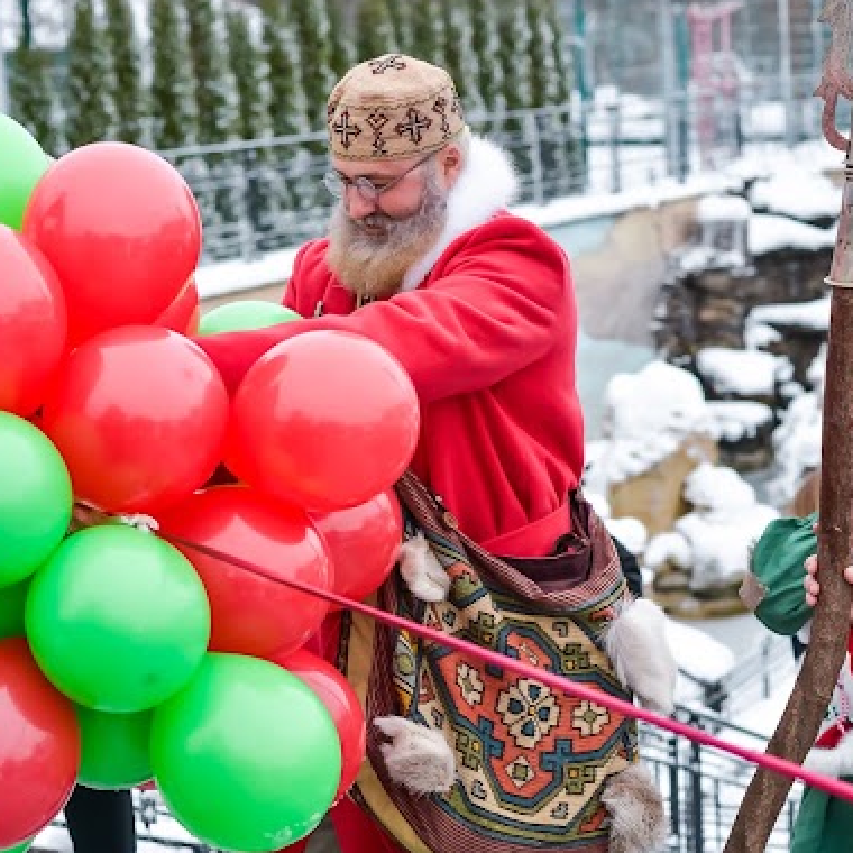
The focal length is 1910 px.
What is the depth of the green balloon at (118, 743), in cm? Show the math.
Endpoints: (114, 714), (114, 790)
True size ≈ 9.5 cm
Size in the image = 790 - 714 = 76 px
Distance = focal length · true size / size in the image = 1910 · 9.5 / 76 = 238.8 cm
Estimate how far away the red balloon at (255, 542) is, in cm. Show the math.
Endpoints: (214, 485), (287, 655)
True size ≈ 22.8 cm
Size in the image = √((287 - 214)² + (655 - 485)²) = 185 px
Distance = focal length · true size / size in the image = 1910 · 22.8 / 185 = 235.4 cm
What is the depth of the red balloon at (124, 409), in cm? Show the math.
Endpoints: (130, 327), (130, 514)
True size ≈ 22.4 cm
Size in the image = 514 - 327 = 187 px
Distance = focal length · true size / size in the image = 1910 · 22.4 / 187 = 228.8 cm
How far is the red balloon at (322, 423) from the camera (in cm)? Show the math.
Endpoints: (230, 423), (419, 423)
True size ≈ 23.5 cm
Size in the image = 419 - 230 = 189 px
Distance = focal length · true size / size in the image = 1910 · 23.5 / 189 = 237.5 cm
